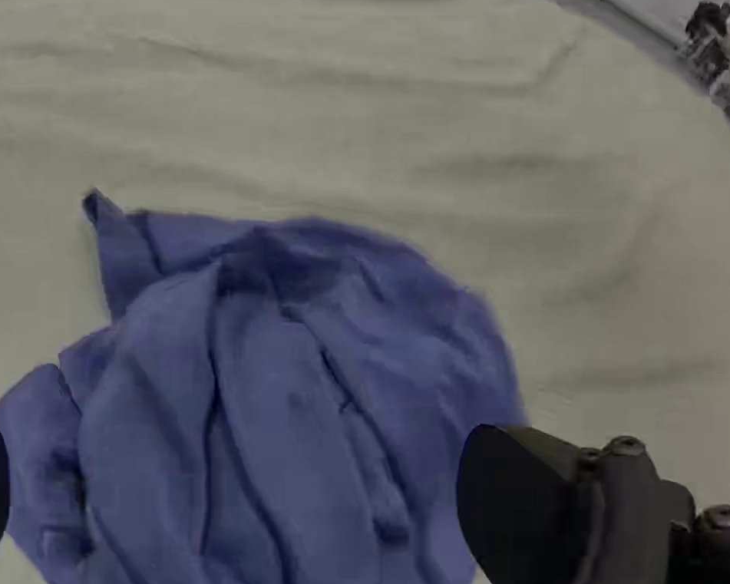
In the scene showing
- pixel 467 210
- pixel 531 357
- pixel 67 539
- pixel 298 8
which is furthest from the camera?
pixel 298 8

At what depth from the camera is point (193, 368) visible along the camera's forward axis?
138 mm

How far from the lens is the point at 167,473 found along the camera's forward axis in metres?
0.12

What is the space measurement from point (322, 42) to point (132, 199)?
0.890ft

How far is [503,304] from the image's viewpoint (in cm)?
26.7

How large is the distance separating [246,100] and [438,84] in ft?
0.67

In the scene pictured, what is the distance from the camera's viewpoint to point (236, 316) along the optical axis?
15.4cm

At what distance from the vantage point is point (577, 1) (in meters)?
4.00

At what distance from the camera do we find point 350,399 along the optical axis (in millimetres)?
161

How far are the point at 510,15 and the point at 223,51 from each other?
0.58 meters

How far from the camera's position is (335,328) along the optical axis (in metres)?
0.17

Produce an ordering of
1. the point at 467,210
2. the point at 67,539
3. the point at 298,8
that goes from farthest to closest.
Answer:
the point at 298,8
the point at 467,210
the point at 67,539

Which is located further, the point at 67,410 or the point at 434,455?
the point at 434,455

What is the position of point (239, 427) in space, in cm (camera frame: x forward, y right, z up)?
(13.7, -3.9, -4.6)

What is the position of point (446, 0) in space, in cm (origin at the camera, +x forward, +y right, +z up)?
(58.5, 15.6, 44.0)

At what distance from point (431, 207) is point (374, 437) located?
17.7cm

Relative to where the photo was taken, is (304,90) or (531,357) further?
(304,90)

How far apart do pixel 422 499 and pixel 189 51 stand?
14.28 inches

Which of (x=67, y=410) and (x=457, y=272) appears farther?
(x=457, y=272)

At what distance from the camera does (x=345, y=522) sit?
135mm

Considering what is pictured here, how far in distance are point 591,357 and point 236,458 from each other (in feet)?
0.76

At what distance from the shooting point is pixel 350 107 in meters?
0.33

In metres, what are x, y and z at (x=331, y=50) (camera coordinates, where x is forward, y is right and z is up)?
(0.375, -0.022, 0.229)
